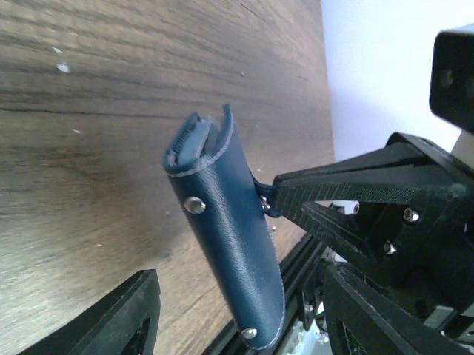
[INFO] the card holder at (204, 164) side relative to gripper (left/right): Left
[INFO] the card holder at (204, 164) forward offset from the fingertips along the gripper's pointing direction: 1.9 cm
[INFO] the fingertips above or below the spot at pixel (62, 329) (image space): Above
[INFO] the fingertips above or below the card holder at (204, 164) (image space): Below
